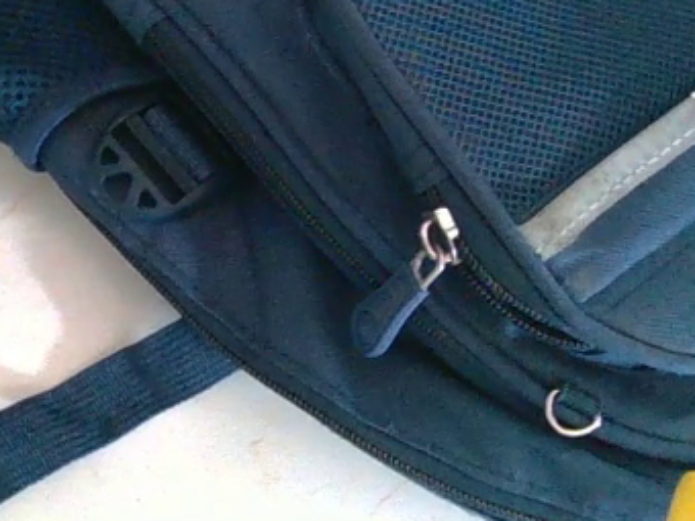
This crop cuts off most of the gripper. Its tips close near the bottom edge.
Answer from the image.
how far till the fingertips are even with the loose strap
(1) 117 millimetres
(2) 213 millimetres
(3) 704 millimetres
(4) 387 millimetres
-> (1) 117 millimetres
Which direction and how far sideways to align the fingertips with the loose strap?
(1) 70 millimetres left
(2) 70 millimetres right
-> (1) 70 millimetres left
